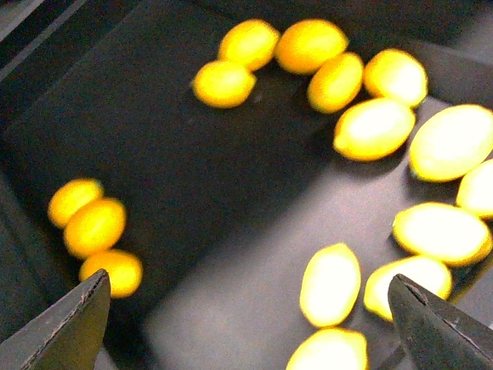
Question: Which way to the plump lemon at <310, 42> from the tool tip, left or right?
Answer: I'm going with right.

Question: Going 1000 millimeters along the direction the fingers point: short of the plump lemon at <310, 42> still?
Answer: No

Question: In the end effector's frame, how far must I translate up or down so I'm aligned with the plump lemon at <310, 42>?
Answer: Shift 38 millimeters up.

